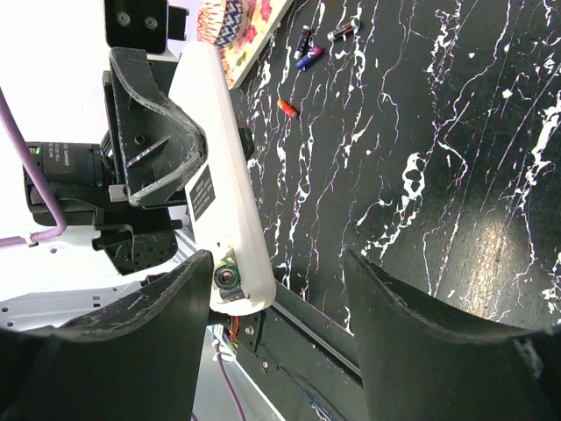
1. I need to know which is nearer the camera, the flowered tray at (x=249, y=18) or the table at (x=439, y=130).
table
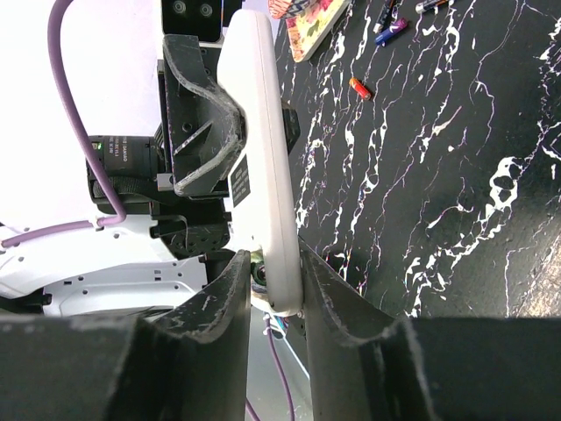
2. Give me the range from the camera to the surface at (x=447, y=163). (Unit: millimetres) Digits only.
329
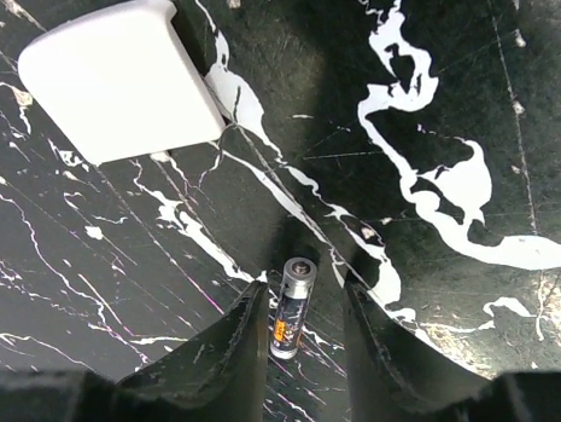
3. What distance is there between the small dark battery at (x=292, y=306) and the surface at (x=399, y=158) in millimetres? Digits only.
59
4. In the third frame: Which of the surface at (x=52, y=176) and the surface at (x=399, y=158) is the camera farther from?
surface at (x=52, y=176)
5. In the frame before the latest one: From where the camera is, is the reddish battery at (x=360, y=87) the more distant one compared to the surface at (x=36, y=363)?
Yes.
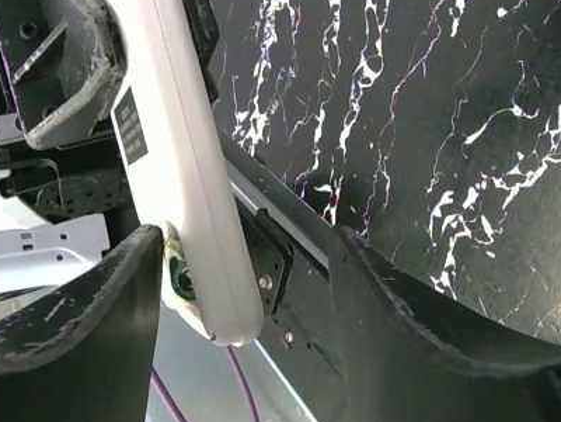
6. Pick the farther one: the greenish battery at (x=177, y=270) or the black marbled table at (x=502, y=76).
black marbled table
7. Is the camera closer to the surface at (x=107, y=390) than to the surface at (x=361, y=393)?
Yes.
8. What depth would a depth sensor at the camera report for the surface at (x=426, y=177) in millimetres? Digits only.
375
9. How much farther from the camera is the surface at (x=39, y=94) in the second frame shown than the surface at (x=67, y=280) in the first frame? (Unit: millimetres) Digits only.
267
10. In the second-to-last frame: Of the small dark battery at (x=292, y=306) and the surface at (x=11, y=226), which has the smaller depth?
small dark battery at (x=292, y=306)
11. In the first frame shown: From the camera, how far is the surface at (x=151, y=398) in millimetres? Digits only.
80
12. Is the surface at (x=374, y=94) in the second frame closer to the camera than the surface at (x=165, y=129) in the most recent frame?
No.
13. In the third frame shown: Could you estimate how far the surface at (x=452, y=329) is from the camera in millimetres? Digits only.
145
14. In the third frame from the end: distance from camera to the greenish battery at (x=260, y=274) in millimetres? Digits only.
142
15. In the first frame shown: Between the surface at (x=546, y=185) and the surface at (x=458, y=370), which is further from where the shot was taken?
surface at (x=546, y=185)
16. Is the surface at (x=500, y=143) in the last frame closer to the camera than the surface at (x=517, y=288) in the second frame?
No.
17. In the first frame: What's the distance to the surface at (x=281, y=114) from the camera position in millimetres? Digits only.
500
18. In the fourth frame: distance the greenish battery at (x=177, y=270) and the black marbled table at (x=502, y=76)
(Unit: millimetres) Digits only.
255
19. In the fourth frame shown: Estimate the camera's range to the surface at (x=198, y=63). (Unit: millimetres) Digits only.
127
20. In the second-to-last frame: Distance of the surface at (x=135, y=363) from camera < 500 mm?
Yes.
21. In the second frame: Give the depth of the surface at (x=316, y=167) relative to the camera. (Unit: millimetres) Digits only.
527
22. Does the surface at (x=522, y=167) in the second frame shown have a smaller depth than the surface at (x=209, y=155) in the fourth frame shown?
No.
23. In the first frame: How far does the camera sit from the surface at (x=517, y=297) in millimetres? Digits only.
252
